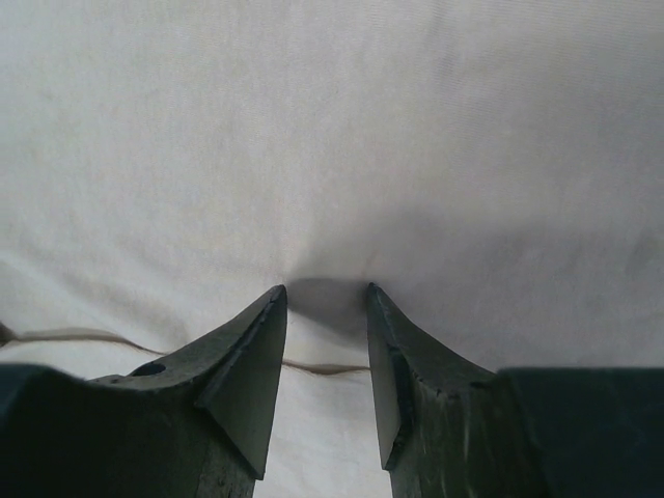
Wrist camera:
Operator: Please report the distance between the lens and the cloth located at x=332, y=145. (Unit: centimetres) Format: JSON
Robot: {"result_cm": 14}
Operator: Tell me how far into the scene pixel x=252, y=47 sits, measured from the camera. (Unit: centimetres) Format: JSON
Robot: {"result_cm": 13}
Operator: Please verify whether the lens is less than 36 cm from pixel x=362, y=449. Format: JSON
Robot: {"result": true}
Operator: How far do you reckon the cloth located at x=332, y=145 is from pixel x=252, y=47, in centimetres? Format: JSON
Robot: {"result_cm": 4}
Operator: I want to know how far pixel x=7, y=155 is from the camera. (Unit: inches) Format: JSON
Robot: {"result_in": 7}
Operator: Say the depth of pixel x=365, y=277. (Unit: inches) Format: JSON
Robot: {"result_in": 6}
